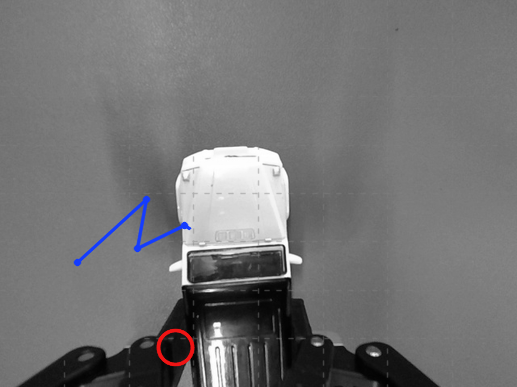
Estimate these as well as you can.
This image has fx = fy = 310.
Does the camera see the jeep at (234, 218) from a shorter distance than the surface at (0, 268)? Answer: yes
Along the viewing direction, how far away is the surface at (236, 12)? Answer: 15.1 cm
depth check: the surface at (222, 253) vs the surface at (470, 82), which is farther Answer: the surface at (470, 82)
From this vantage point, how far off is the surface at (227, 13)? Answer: 15.1 cm
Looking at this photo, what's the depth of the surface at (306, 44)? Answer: 15.6 cm
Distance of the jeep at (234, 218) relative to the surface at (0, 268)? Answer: 13.1 cm
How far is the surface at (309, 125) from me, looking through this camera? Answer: 16.4 cm
